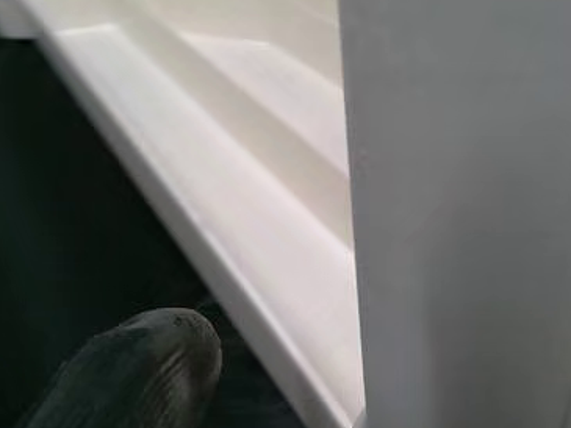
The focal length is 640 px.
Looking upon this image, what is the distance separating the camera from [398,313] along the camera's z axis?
60mm

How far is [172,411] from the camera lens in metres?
0.074

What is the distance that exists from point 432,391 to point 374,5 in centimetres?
3.6

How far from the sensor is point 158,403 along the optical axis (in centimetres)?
7.2

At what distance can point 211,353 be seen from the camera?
9.0cm

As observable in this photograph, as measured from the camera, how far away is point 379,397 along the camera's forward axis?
6.8cm

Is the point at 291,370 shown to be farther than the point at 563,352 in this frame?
Yes

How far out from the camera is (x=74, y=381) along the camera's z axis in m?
0.070

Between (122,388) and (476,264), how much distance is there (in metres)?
0.040

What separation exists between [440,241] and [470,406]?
1.7cm

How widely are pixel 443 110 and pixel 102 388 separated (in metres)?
0.045

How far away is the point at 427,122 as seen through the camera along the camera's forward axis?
54 mm

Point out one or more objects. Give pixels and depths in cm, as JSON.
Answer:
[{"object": "leg", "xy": [532, 214], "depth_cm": 5.2}]

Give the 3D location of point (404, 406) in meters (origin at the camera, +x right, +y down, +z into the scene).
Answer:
(0.013, 0.020, 0.065)

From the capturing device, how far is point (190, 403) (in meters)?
0.079

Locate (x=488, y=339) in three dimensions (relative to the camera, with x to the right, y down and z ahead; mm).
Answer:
(18, 11, 55)

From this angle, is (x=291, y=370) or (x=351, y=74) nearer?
(x=351, y=74)
